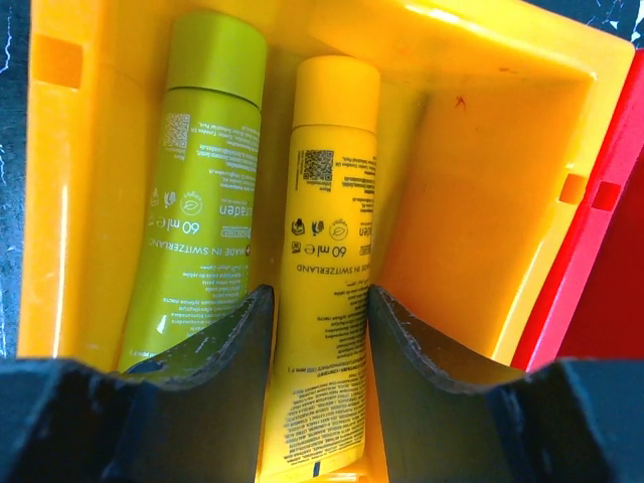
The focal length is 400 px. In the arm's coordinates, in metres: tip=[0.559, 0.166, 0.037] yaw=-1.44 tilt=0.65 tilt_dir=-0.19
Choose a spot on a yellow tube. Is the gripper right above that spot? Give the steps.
Yellow tube: at (314, 432)
Going straight down, the gripper lands at: (321, 297)
Gap right in the picture ≈ -0.008 m
Gap up in the picture ≈ -0.038 m
Picture right, in the arm's axes = (cos(yaw), sin(yaw)) = (cos(-1.44), sin(-1.44)) = (0.130, -0.991)
Picture up, in the arm's axes = (-sin(yaw), cos(yaw)) = (0.991, 0.130)
Move = gap right × picture right + gap up × picture up = -0.008 × (0.130, -0.991) + (-0.038) × (0.991, 0.130) = (-0.039, 0.003) m
Goal = tip + move = (0.559, 0.166) + (-0.039, 0.003) = (0.520, 0.169) m
Distance to move = √((-0.039)² + 0.003²) = 0.039 m
Lined up (within 0.02 m)? 0.039 ≥ 0.02, so no
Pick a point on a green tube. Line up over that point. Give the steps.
Green tube: at (195, 251)
Going straight down, the gripper lands at: (321, 297)
Gap right in the picture ≈ -0.042 m
Gap up in the picture ≈ 0.027 m
Picture right, in the arm's axes = (cos(yaw), sin(yaw)) = (cos(-1.44), sin(-1.44)) = (0.130, -0.991)
Picture up, in the arm's axes = (-sin(yaw), cos(yaw)) = (0.991, 0.130)
Move = gap right × picture right + gap up × picture up = -0.042 × (0.130, -0.991) + 0.027 × (0.991, 0.130) = (0.021, 0.045) m
Goal = tip + move = (0.559, 0.166) + (0.021, 0.045) = (0.580, 0.211) m
Distance to move = √(0.021² + 0.045²) = 0.050 m
Lined up before moving (within 0.02 m)? 0.050 ≥ 0.02, so no
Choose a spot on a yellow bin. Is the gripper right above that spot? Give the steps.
Yellow bin: at (501, 90)
Going straight down, the gripper lands at: (321, 297)
Gap right in the picture ≈ 0.051 m
Gap up in the picture ≈ 0.072 m
Picture right, in the arm's axes = (cos(yaw), sin(yaw)) = (cos(-1.44), sin(-1.44)) = (0.130, -0.991)
Picture up, in the arm's axes = (-sin(yaw), cos(yaw)) = (0.991, 0.130)
Move = gap right × picture right + gap up × picture up = 0.051 × (0.130, -0.991) + 0.072 × (0.991, 0.130) = (0.078, -0.041) m
Goal = tip + move = (0.559, 0.166) + (0.078, -0.041) = (0.637, 0.125) m
Distance to move = √(0.078² + (-0.041)²) = 0.088 m
Lined up (within 0.02 m)? 0.088 ≥ 0.02, so no
